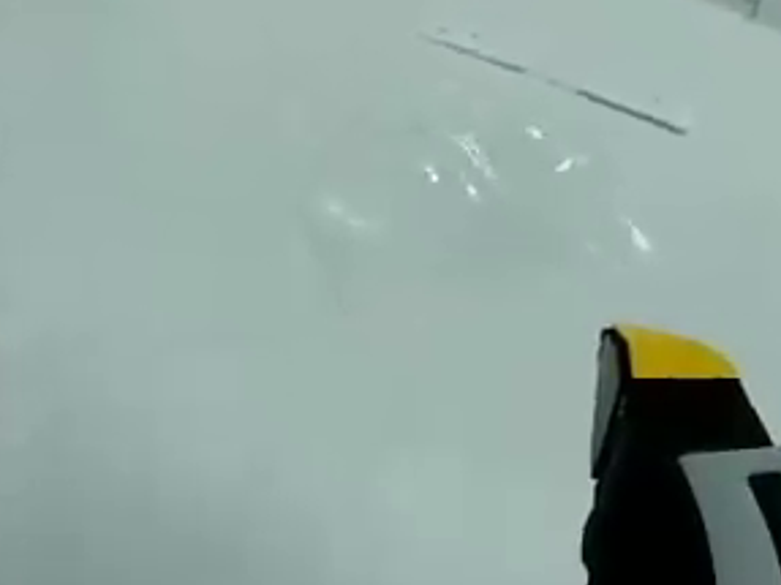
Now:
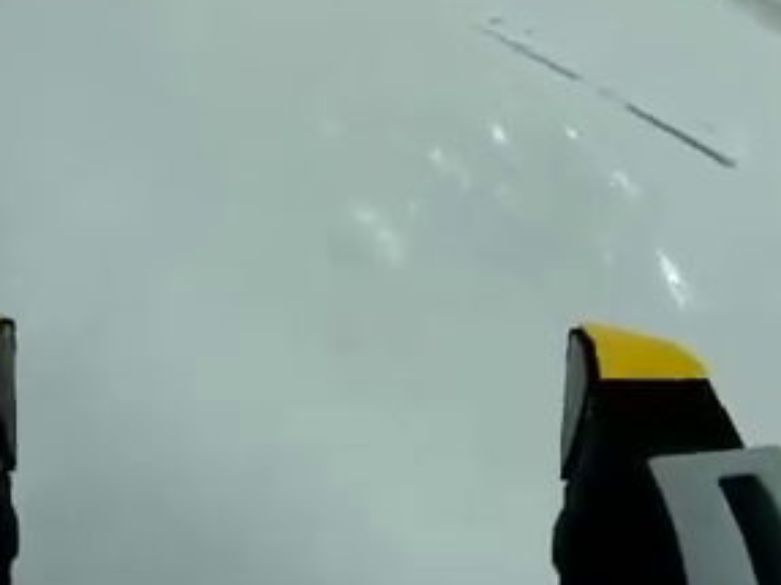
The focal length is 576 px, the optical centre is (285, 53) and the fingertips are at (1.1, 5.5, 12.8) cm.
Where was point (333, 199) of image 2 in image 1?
[308, 209]
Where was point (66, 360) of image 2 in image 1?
[56, 371]
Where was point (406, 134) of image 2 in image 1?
[371, 144]
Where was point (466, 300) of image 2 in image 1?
[450, 288]
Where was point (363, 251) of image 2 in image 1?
[343, 253]
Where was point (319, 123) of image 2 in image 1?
[287, 141]
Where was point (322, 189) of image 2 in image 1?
[297, 200]
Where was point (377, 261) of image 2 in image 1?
[358, 260]
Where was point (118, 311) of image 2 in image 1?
[111, 320]
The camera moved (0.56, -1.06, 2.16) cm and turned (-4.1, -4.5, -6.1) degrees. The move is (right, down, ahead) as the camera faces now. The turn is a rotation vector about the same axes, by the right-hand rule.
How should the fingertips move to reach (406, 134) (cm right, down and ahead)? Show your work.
Match in image 1: (371, 144)
Lens distortion: small
With the camera's turn undone = (371, 144) rotated by (4.1, 4.5, 6.1) degrees = (409, 114)
Parallax in y = 114 − 134 = -20 px
Pixels from centre = 114 − 53 = 61 px
Depth = (focal length × move down − pixels from centre × move ahead) ÷ parallax = (576 × (-1.06) − 61 × 2.16) ÷ (-20) = (-610.56 − 131.76) ÷ (-20) = -742.32 ÷ (-20) = 37.1 cm
Right of the camera ≈ 8.0 cm
Down from the camera ≈ 5.3 cm
From the fingertips = (right, down, depth) − fingertips = (8.0, 5.3, 37.1) − (1.1, 5.5, 12.8) = (6.9, -0.2, 24.3) cm
Between the fingers? no
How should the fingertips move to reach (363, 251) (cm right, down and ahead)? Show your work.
Match in image 1: (343, 253)
Lens distortion: small
With the camera's turn undone = (343, 253) rotated by (4.1, 4.5, 6.1) degrees = (368, 217)
Parallax in y = 217 − 251 = -34 px
Pixels from centre = 217 − 53 = 164 px
Depth = (focal length × move down − pixels from centre × move ahead) ÷ parallax = (576 × (-1.06) − 164 × 2.16) ÷ (-34) = (-610.56 − 354.24) ÷ (-34) = -964.8 ÷ (-34) = 28.4 cm
Right of the camera ≈ 4.0 cm
Down from the camera ≈ 10.3 cm
From the fingertips = (right, down, depth) − fingertips = (4.0, 10.3, 28.4) − (1.1, 5.5, 12.8) = (2.9, 4.8, 15.6) cm
Between the fingers? no
